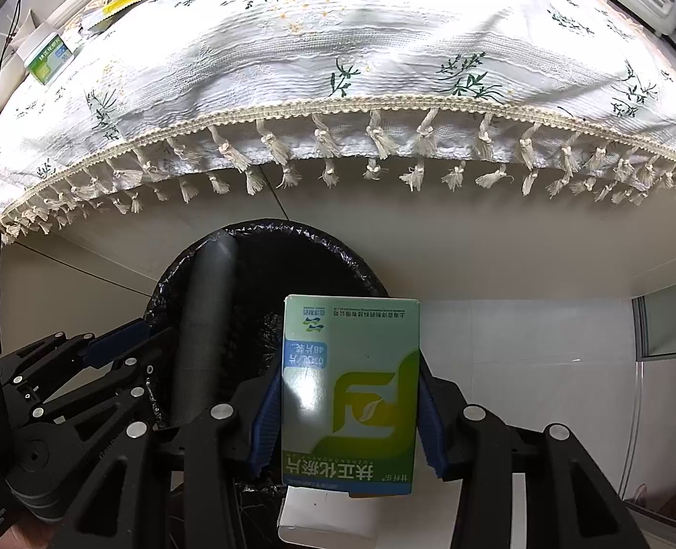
the spot at pixel (129, 144) → the green medicine box at (351, 393) length	19 centimeters
3D dist the spot at pixel (410, 69) to the spot at pixel (489, 145)	7 centimeters
line length the spot at pixel (387, 490) to the spot at pixel (202, 293)	29 centimeters
